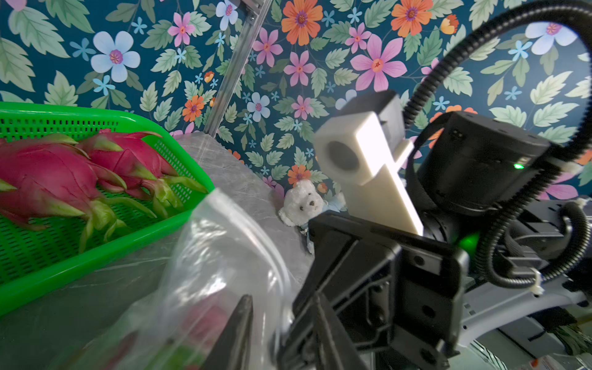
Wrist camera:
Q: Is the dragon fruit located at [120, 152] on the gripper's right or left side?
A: Left for the dragon fruit located at [120, 152].
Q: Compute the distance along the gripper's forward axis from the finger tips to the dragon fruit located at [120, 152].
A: About 26.2 cm.
